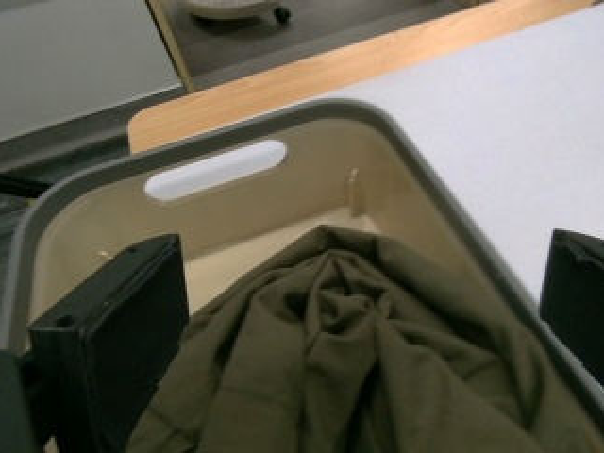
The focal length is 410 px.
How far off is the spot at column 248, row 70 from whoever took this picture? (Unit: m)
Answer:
1.506 m
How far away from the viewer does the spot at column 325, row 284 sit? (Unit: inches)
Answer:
6.2 in
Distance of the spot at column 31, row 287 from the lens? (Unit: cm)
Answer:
18.6 cm
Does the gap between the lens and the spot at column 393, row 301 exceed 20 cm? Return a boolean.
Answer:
false
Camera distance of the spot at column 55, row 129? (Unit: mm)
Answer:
1376 mm
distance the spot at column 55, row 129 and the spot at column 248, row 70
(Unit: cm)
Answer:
67.3 cm
